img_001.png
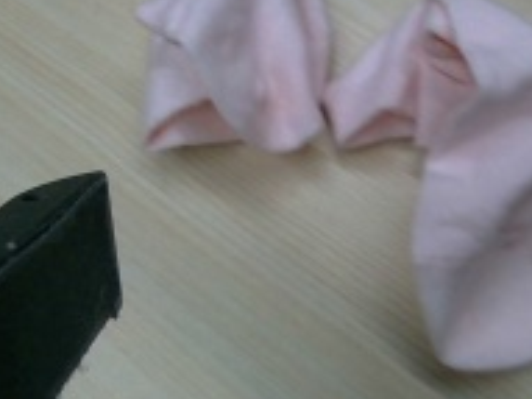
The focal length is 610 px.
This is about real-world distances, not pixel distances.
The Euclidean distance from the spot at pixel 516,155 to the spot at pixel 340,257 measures 5.8 cm.
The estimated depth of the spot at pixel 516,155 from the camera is 15.6 cm.
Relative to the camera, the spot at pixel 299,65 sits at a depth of 18.6 cm.
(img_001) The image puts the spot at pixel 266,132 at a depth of 18.5 cm.
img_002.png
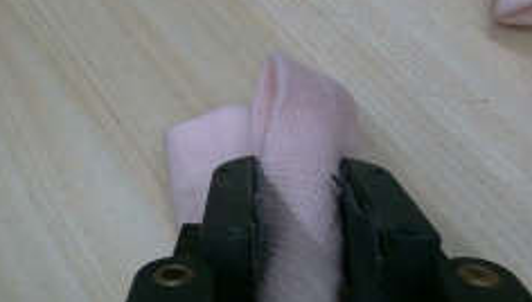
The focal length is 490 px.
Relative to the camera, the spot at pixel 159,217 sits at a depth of 14.0 cm.
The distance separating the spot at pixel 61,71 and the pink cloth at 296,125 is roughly 9.9 cm.
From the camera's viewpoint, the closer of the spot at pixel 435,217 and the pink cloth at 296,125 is the pink cloth at 296,125.
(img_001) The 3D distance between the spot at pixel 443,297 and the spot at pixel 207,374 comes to 6.8 cm.
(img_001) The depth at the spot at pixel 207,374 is 17.4 cm.
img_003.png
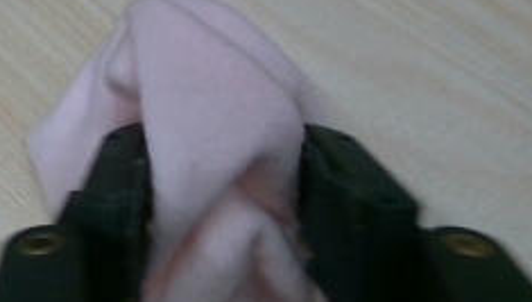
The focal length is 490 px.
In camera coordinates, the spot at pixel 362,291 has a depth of 7.5 cm.
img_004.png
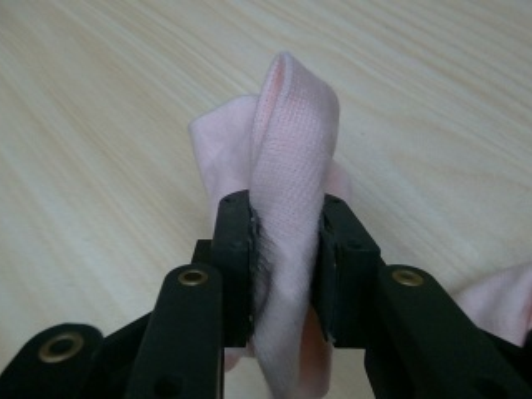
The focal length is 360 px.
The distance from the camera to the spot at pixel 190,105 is 18.4 cm.
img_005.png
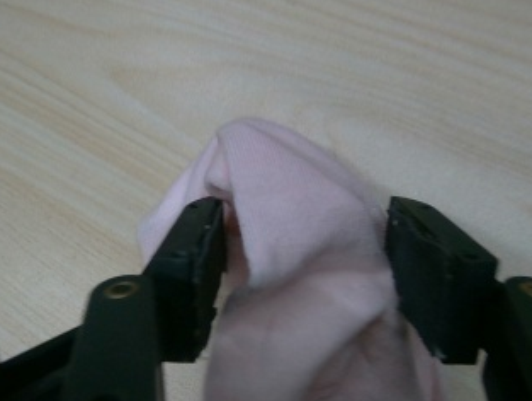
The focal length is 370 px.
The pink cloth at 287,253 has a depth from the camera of 8.4 cm.
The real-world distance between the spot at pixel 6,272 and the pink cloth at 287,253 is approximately 11.1 cm.
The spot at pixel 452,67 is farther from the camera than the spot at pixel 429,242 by 5.7 cm.
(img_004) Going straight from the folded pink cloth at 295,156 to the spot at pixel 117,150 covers 12.9 cm.
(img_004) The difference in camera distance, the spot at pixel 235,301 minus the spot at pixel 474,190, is -8.1 cm.
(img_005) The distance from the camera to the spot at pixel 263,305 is 8.4 cm.
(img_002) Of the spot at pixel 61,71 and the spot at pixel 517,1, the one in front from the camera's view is the spot at pixel 517,1.
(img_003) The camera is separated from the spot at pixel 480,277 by 6.6 cm.
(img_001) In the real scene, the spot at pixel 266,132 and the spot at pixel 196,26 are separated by 3.7 cm, point to point.
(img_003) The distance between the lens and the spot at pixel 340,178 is 8.1 cm.
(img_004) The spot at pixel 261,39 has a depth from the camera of 19.3 cm.
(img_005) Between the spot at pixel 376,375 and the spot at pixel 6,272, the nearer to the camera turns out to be the spot at pixel 376,375.
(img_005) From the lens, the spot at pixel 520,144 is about 12.0 cm away.
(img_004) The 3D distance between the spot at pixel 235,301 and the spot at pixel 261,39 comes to 15.9 cm.
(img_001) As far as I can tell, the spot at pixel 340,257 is 17.8 cm from the camera.
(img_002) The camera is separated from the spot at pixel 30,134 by 15.6 cm.
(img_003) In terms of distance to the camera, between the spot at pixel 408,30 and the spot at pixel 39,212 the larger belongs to the spot at pixel 408,30.
